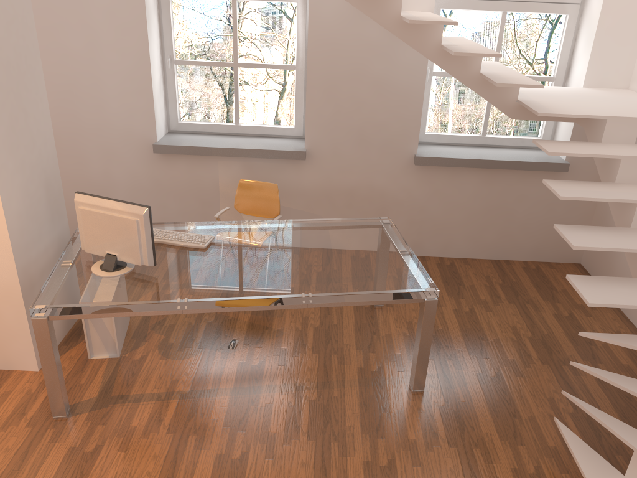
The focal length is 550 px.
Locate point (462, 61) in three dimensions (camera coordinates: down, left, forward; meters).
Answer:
(-1.24, -1.01, 3.88)

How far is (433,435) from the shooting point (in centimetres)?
319

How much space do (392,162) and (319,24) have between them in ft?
4.30

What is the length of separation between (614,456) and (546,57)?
4.87m

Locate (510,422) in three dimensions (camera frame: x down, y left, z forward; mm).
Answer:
(1100, -1152, 3313)

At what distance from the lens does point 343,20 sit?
440cm

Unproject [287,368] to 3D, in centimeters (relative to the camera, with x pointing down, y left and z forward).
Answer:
(87, 21, 368)

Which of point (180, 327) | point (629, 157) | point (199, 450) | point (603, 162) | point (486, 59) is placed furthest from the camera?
point (486, 59)

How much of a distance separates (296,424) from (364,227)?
4.83 feet

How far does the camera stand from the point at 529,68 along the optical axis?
6.54m

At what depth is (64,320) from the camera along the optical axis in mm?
3885

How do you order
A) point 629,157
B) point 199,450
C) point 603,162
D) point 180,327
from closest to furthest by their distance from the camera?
1. point 199,450
2. point 629,157
3. point 603,162
4. point 180,327

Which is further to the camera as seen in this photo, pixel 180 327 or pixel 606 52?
pixel 606 52

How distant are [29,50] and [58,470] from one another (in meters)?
2.38

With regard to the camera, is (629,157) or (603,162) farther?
(603,162)

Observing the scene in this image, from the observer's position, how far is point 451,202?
16.5 feet

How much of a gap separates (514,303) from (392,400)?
1.67 metres

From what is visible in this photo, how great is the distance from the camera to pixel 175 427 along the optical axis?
125 inches

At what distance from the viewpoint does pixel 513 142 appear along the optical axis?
16.8 feet

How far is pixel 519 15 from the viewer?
6293 mm

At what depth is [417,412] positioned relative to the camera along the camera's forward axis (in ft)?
11.0

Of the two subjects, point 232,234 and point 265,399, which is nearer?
point 265,399

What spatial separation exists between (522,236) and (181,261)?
3274mm
